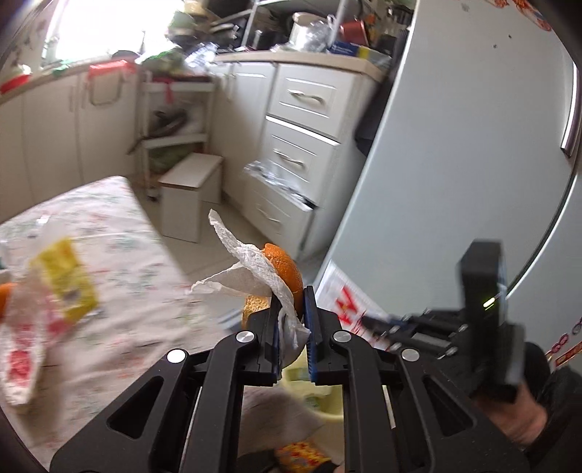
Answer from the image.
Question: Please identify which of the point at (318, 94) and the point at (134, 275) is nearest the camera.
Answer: the point at (134, 275)

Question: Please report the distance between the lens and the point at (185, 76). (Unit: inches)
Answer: about 29.4 inches

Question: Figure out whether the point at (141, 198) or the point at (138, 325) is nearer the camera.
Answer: the point at (138, 325)

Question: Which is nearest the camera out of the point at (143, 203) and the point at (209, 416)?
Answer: the point at (209, 416)

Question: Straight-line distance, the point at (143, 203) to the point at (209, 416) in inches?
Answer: about 47.4 inches

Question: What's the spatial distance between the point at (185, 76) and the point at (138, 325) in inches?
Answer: about 41.7 inches

